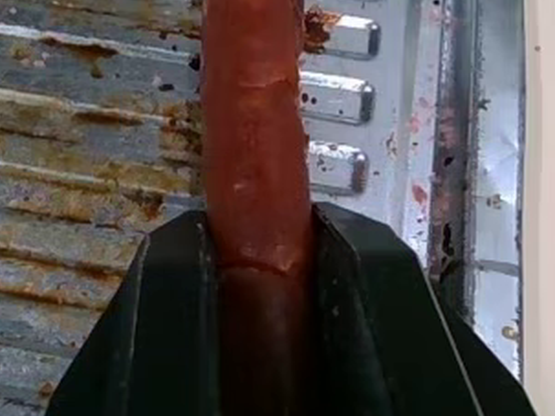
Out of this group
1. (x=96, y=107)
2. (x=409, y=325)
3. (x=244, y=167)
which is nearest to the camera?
(x=409, y=325)

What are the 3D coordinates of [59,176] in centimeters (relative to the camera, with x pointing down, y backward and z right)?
(-0.5, -10.8, -3.3)

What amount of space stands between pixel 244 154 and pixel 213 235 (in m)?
0.011

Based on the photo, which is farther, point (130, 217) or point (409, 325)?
point (130, 217)

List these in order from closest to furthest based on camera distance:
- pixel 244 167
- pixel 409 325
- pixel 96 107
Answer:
1. pixel 409 325
2. pixel 244 167
3. pixel 96 107

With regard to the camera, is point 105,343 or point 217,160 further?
point 217,160

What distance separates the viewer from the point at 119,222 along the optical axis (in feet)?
0.349

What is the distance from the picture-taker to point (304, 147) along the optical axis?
0.314 ft

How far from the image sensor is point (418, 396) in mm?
62

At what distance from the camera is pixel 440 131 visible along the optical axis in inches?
4.61

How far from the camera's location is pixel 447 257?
10.8cm

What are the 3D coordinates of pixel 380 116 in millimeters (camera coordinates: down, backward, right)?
(-15, -118, 16)

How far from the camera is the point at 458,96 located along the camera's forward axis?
0.120 meters

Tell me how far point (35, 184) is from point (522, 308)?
2.89 inches

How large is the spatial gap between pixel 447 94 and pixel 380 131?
0.014 m

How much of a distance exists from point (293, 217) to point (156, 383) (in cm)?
3.3

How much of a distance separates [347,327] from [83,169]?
0.054m

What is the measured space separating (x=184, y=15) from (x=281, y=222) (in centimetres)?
5.1

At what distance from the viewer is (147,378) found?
0.063 m

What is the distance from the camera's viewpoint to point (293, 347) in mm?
83

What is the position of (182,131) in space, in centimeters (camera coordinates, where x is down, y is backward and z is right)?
(-1.2, -11.3, -1.5)

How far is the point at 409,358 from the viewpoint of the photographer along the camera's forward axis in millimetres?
65
